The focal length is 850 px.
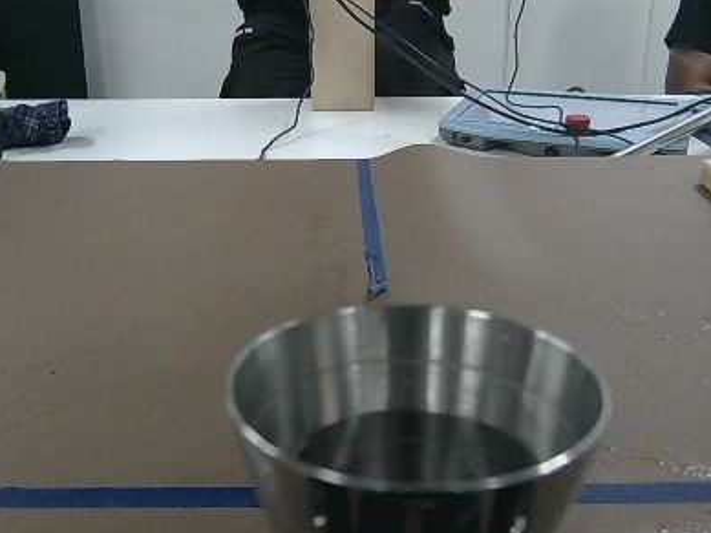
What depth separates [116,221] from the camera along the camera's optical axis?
1.766 ft

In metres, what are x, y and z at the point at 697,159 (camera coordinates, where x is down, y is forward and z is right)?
(-0.083, 0.660, 0.264)

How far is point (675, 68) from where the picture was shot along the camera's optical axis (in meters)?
1.63

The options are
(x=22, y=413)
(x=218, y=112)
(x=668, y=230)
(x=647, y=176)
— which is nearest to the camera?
(x=22, y=413)

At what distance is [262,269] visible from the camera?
0.47 metres

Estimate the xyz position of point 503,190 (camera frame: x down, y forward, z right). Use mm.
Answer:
(-53, 595, 103)

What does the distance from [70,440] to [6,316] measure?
11.9 centimetres

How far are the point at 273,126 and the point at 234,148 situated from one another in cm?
11.3

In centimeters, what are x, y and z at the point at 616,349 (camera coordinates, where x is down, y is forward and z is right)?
(3.7, 38.9, 11.7)

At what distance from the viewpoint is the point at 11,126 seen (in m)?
1.04

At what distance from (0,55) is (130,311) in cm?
211.5

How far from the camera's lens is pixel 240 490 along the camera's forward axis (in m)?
0.30

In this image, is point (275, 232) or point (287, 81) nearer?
point (275, 232)

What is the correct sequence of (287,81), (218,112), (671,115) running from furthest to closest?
(287,81) > (218,112) > (671,115)

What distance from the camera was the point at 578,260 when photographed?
48.3cm

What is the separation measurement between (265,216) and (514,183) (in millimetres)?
184

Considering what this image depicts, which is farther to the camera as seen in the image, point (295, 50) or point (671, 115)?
point (295, 50)

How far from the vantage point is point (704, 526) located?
28.3 cm

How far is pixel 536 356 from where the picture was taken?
0.805ft

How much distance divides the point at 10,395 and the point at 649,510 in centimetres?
24.9

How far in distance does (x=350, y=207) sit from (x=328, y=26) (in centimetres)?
70.5

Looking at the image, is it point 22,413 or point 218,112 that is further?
point 218,112

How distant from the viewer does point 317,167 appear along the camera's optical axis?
647 millimetres
